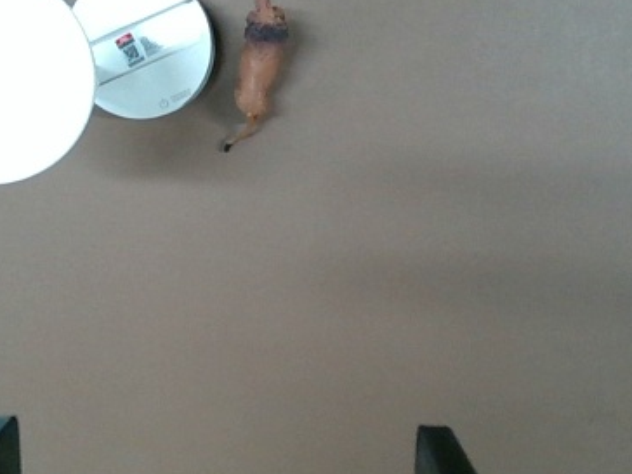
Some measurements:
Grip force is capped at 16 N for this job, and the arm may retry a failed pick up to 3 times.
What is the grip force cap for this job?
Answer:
The grip force is capped at 16 N.
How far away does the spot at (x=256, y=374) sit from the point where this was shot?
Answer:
24.7 inches
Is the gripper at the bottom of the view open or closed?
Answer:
The gripper is open, with its two fingers spread wide apart.
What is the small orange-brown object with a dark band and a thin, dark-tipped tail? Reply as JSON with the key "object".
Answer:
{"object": "toy lion"}
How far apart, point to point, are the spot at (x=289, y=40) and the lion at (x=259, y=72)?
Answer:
2.6 inches
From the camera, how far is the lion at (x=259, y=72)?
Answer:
20.1 inches
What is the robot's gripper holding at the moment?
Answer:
Nothing
